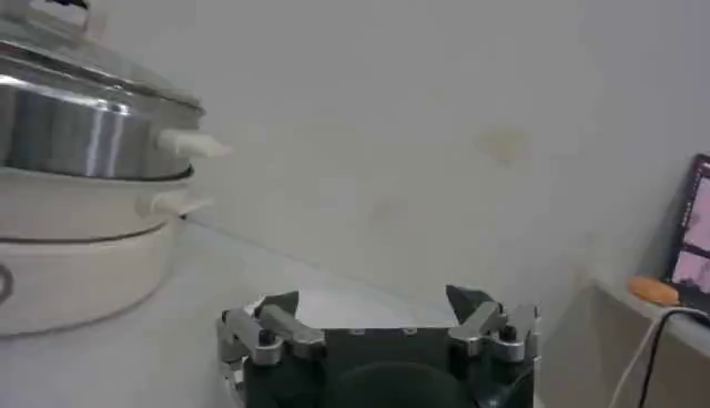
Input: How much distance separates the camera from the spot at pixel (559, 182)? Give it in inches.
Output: 25.0 inches
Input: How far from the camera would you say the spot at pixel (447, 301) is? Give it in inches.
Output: 26.8 inches
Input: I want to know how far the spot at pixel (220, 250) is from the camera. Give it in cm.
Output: 60.4 centimetres
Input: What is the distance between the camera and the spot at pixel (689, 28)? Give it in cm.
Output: 58.3 centimetres
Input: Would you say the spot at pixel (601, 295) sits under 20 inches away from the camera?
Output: No
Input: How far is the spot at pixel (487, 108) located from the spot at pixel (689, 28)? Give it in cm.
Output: 34.1 centimetres
